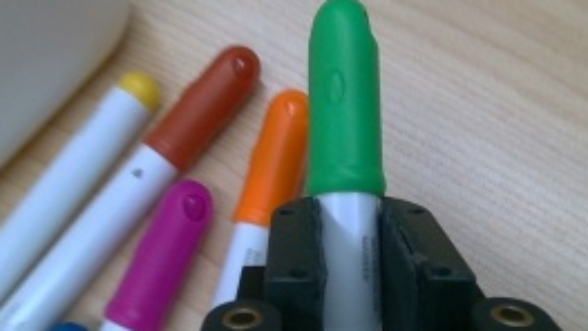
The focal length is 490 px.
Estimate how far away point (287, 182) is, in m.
0.152
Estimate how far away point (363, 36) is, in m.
0.106
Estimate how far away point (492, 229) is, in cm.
15.3
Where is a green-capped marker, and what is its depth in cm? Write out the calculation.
Position in the image: (345, 103)
Edges: (309, 96), (378, 96)
Size in the image = 378 - 309 = 69 px
Actual size ≈ 1.5 cm
Distance from the camera = focal length · actual size / size in the image = 490 · 1.5 / 69 = 10.7 cm
